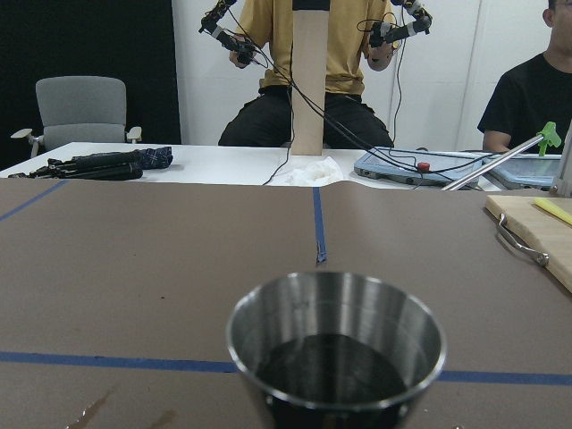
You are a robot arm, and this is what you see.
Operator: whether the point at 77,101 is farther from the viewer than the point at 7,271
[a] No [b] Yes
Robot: [b]
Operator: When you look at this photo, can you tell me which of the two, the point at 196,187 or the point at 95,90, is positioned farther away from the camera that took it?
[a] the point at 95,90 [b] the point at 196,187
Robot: [a]
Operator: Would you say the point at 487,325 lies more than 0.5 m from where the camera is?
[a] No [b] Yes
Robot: [a]
